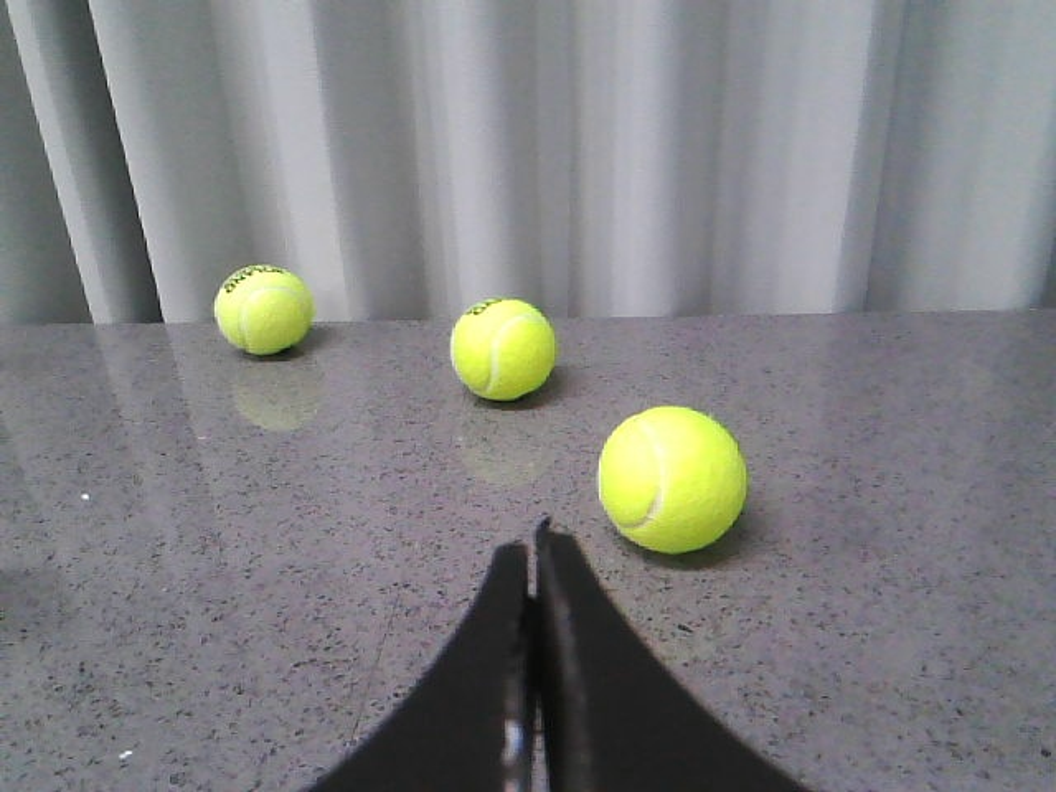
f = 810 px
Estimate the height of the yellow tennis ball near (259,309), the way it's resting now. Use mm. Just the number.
64
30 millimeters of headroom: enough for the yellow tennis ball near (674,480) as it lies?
Nope.
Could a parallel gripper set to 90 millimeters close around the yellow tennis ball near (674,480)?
Yep.
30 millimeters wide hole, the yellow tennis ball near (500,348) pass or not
Nope.
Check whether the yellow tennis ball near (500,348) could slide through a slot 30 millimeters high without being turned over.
Nope.
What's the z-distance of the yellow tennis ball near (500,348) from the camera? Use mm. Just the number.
501
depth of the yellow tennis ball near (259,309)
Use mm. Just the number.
587
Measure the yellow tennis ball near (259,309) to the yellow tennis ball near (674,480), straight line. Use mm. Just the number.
360
